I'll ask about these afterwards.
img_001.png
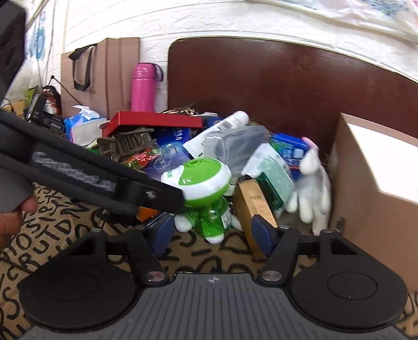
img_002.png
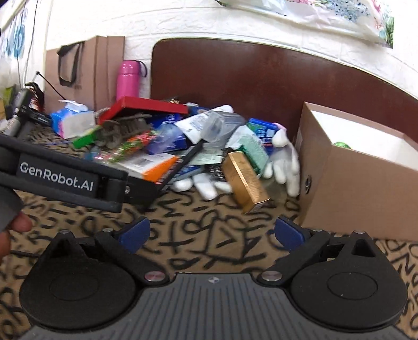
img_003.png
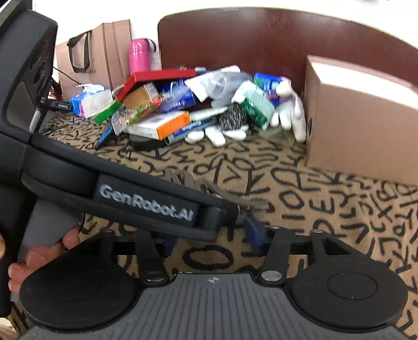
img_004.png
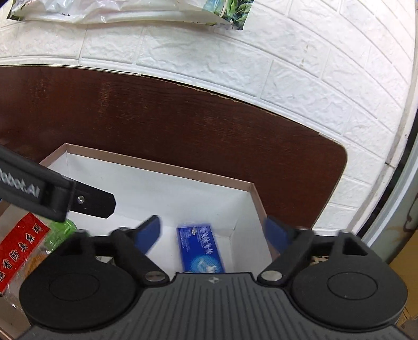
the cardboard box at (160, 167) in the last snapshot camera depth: 27.5 cm
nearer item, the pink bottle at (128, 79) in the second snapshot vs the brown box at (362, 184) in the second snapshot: the brown box
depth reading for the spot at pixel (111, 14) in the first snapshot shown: 45.0 cm
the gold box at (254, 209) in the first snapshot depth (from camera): 19.7 cm
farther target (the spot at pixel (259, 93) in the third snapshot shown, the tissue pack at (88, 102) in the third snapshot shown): the tissue pack at (88, 102) in the third snapshot shown
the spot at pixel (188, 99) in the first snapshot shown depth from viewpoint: 45.3 cm
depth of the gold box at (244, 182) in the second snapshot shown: 25.0 cm
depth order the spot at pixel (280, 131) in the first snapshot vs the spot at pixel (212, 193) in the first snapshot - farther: the spot at pixel (280, 131) in the first snapshot
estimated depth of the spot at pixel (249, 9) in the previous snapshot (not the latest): 34.9 cm
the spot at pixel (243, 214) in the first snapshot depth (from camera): 20.8 cm
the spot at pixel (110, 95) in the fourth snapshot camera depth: 23.8 cm
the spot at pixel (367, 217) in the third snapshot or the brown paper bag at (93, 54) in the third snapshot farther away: the brown paper bag at (93, 54) in the third snapshot
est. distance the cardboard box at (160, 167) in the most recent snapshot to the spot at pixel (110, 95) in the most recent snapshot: 12.8 cm
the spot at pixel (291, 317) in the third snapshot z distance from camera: 3.7 cm
